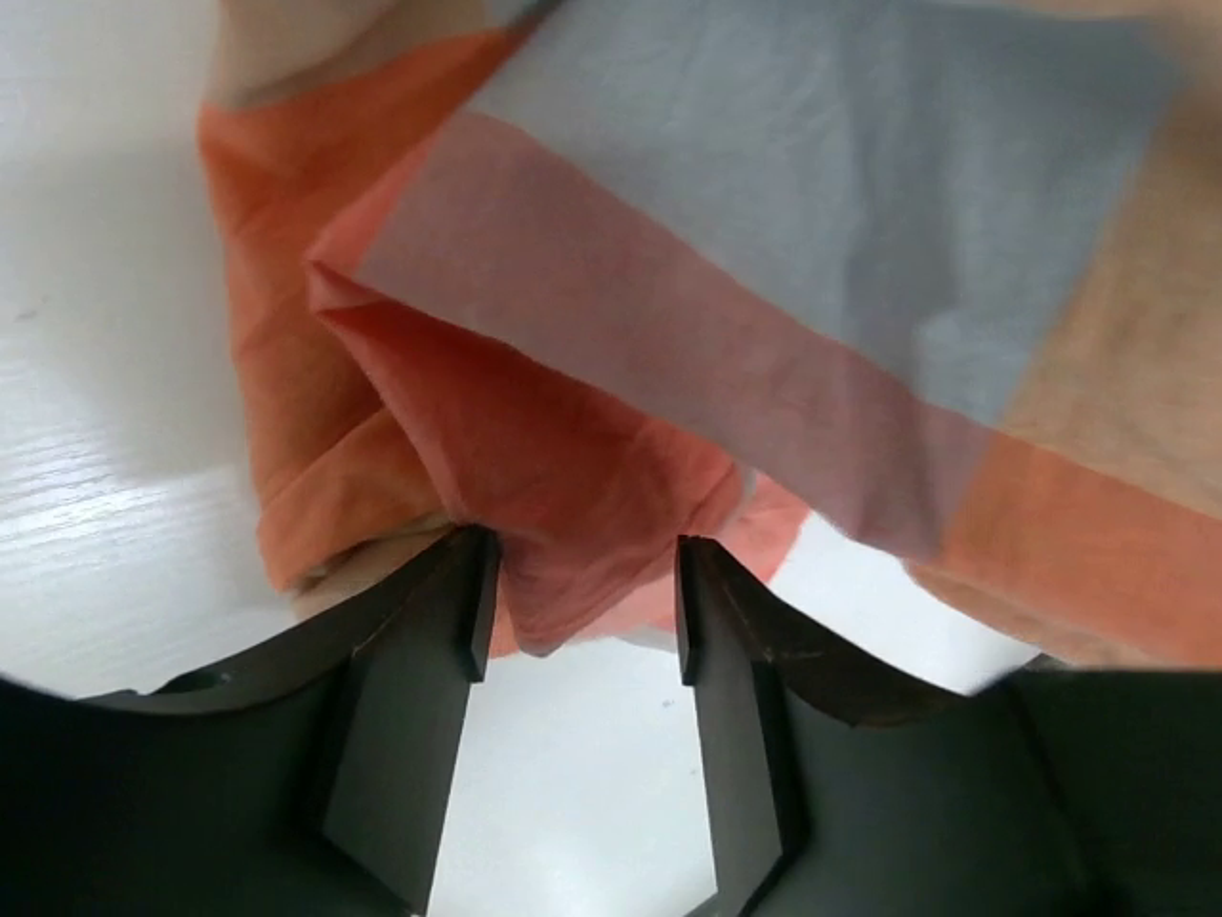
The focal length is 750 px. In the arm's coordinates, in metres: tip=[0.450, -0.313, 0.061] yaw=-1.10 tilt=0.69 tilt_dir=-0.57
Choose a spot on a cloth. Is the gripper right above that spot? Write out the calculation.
Cloth: at (556, 480)
Going straight down, the gripper lands at: (579, 548)
Gap right in the picture ≈ -0.001 m
Gap up in the picture ≈ 0.013 m
Picture right, in the arm's axes = (cos(yaw), sin(yaw)) = (cos(-1.10), sin(-1.10)) = (0.454, -0.891)
Picture up, in the arm's axes = (-sin(yaw), cos(yaw)) = (0.891, 0.454)
Move = gap right × picture right + gap up × picture up = -0.001 × (0.454, -0.891) + 0.013 × (0.891, 0.454) = (0.011, 0.007) m
Target = tip + move = (0.450, -0.313) + (0.011, 0.007) = (0.461, -0.306) m
Distance to move = √(0.011² + 0.007²) = 0.013 m
Lined up (within 0.02 m)? 0.013 < 0.02, so yes
